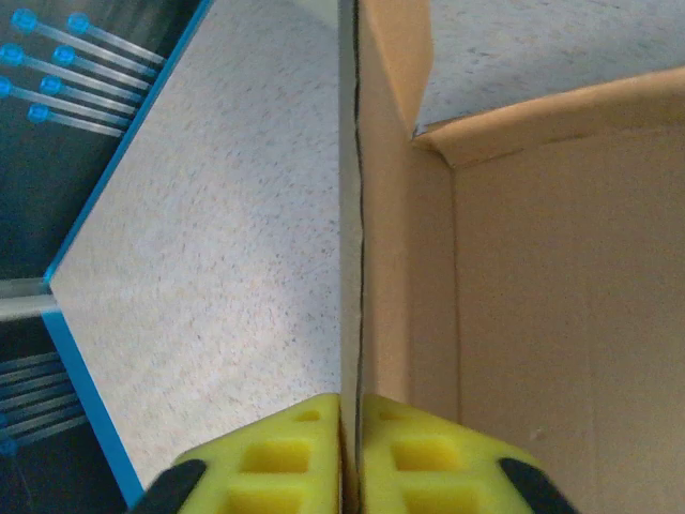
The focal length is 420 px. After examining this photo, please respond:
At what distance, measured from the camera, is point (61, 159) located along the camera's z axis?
1.656ft

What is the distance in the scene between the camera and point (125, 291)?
524 mm

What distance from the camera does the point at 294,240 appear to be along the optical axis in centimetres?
38.7

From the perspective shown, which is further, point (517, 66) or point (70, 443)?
point (70, 443)

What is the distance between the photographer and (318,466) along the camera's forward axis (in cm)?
6.3

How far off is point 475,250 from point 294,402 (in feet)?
0.732

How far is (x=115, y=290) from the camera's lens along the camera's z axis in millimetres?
535

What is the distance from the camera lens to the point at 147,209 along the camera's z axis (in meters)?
0.495

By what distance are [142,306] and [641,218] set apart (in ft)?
1.646

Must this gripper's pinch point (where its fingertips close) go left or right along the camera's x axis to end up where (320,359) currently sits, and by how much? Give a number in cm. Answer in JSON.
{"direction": "left", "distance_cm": 2.3}

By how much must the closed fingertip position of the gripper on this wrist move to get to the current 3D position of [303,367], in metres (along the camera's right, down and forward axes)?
(-0.039, 0.064, 0.296)

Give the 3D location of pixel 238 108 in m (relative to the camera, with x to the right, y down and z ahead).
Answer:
(-0.105, -0.152, 0.416)

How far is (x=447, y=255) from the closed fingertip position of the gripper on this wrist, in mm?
215

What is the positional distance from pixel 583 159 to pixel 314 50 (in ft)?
0.788

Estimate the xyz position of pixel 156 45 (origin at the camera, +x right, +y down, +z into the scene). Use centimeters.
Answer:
(-20.8, -24.0, 46.2)

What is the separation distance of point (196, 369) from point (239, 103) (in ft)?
0.945

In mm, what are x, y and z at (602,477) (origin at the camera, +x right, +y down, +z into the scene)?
(157, 132, 253)

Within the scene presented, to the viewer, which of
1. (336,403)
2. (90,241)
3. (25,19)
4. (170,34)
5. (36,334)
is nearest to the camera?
(336,403)

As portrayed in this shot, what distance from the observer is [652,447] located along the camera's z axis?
242 millimetres

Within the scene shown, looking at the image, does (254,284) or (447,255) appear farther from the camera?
(254,284)

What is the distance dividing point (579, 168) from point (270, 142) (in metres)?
0.262

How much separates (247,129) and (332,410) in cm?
37.7

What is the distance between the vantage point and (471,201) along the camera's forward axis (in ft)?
0.958

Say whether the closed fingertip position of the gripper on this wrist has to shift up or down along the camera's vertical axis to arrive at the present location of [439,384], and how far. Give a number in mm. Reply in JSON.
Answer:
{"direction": "down", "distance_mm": 49}

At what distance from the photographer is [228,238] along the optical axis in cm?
43.0

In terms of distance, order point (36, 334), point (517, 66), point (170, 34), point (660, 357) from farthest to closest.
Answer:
point (36, 334)
point (170, 34)
point (517, 66)
point (660, 357)
